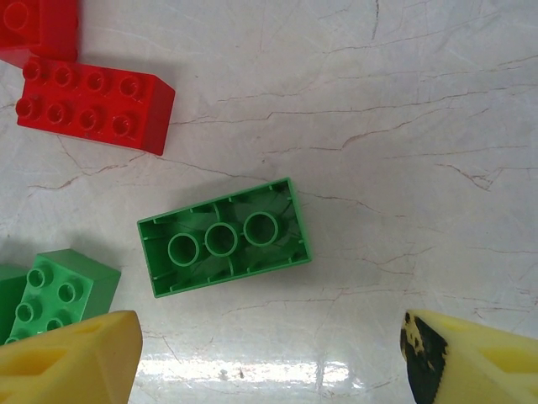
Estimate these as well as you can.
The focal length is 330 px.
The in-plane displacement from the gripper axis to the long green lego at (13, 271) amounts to 4.9 inches to the left and 1.1 inches down.
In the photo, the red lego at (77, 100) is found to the left of the gripper.
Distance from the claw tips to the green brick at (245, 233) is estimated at 1.6 inches.
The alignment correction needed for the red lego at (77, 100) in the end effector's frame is 3.3 inches to the left and 2.0 inches up.
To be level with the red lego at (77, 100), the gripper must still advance 3.1 inches.
